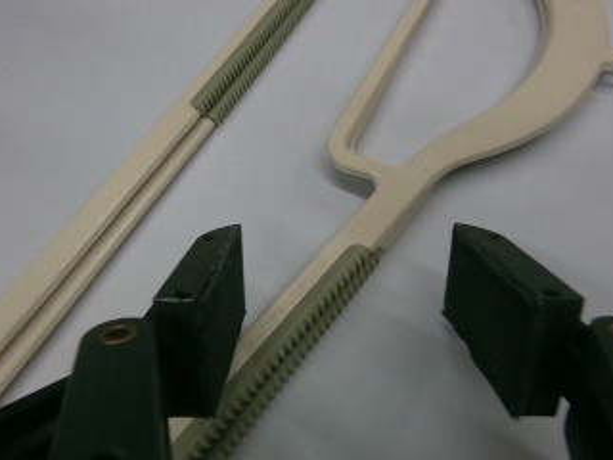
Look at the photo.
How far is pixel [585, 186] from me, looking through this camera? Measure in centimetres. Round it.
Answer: 12 cm or so.
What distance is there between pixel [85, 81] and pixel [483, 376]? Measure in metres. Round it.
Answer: approx 0.18 m
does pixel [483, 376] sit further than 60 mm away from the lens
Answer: yep
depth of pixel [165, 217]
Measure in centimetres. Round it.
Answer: Around 13 cm.
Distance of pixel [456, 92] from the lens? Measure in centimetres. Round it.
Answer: Estimated at 15 cm.
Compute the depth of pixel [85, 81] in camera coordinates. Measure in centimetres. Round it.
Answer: 17 cm, roughly.
